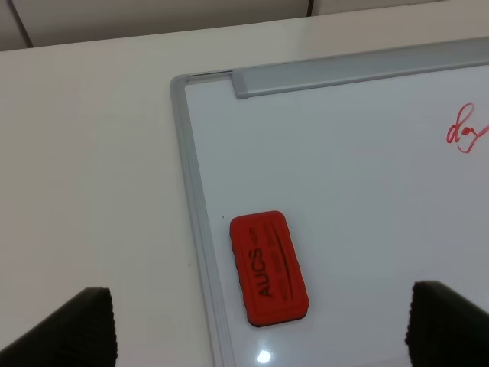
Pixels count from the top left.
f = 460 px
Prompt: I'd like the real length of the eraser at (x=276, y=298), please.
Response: 107 mm.

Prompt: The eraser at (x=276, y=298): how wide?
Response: 57 mm.

